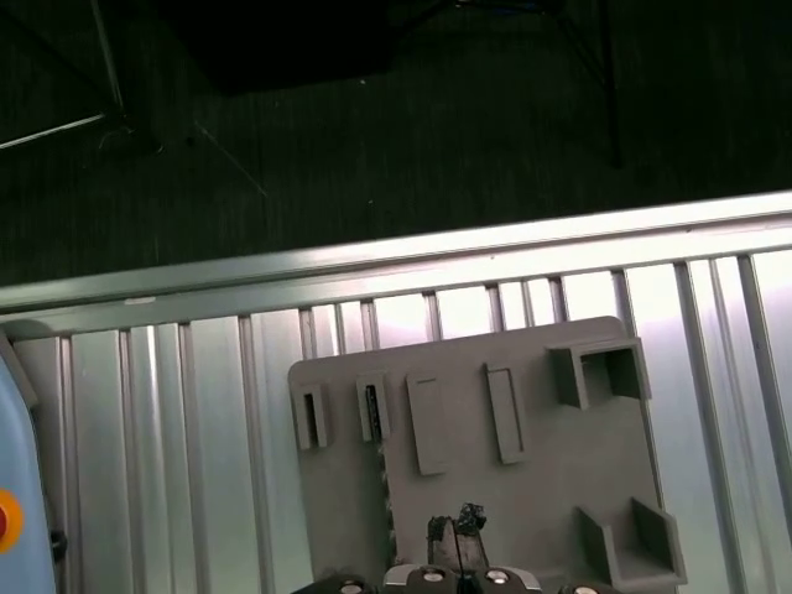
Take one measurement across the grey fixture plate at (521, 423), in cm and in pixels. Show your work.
Actual size ~ 20.9 cm
Edge pixels: (305, 503), (650, 452)
Size in pixels = sqrt((650 - 305)**2 + (503 - 452)**2) = 349 px
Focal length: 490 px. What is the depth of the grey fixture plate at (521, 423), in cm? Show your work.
Depth = focal length * actual size / size in pixels = 490 * 20.9 / 349 = 29.3 cm
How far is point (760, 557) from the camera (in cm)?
29.1
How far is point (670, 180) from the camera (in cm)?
108.6
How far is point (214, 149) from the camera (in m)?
1.128
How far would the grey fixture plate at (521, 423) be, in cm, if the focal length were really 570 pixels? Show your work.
Depth = focal length * actual size / size in pixels = 570 * 20.9 / 349 = 34.1 cm
